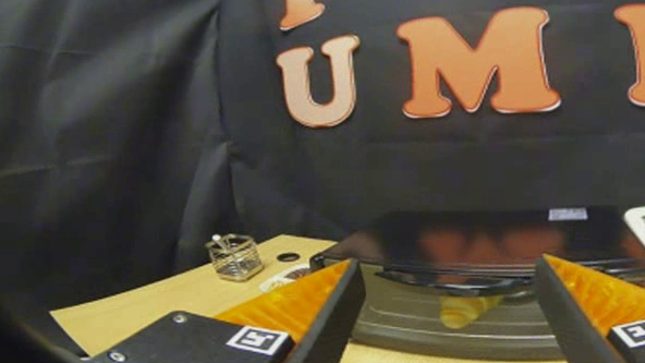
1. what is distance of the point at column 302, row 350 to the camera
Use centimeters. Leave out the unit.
9.0
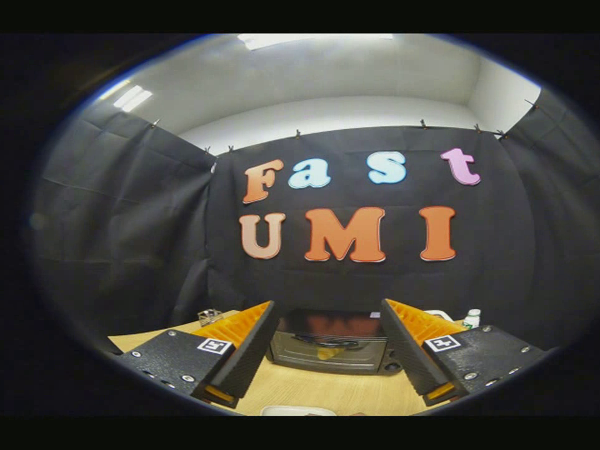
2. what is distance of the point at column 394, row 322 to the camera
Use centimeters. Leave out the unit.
10.2
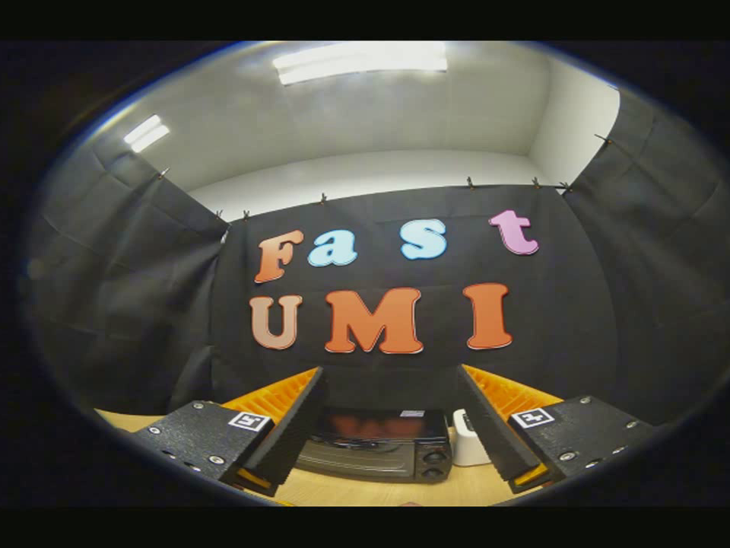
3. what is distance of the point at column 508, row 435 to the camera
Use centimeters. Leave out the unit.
5.6
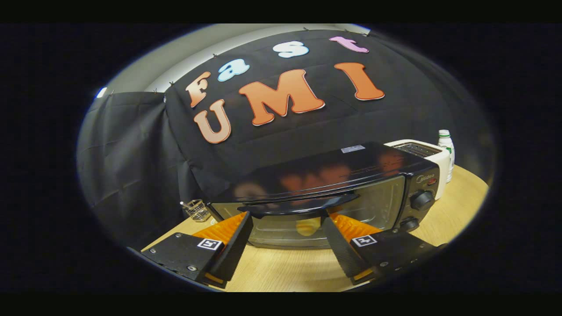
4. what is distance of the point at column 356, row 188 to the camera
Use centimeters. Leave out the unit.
15.0
